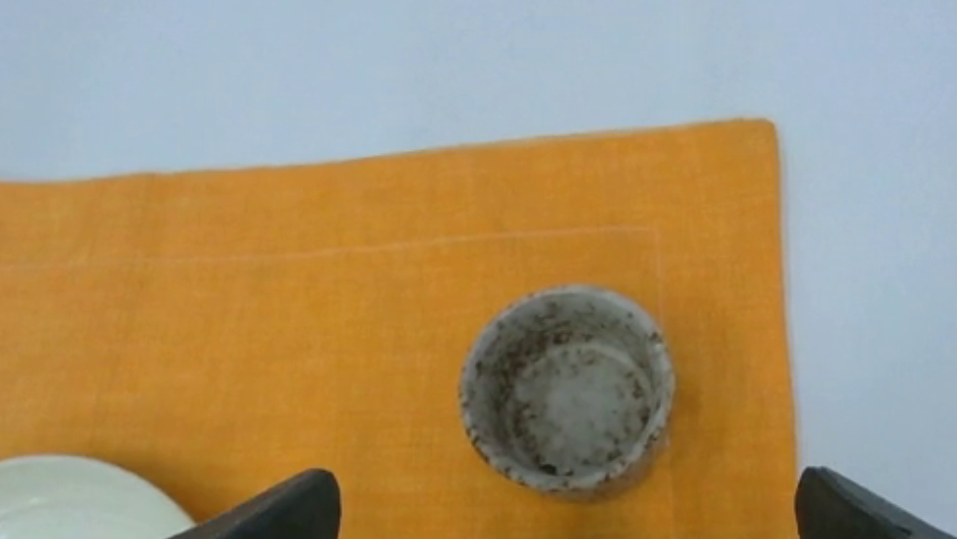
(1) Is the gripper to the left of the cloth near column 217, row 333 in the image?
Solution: no
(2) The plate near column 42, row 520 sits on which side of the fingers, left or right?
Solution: Confirmed: left.
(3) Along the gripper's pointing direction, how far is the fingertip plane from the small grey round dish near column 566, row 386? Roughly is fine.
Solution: Approximately 0.11 meters.
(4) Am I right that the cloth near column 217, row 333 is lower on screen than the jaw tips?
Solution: No.
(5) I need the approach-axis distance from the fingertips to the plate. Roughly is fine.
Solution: Looks like 0.07 meters.
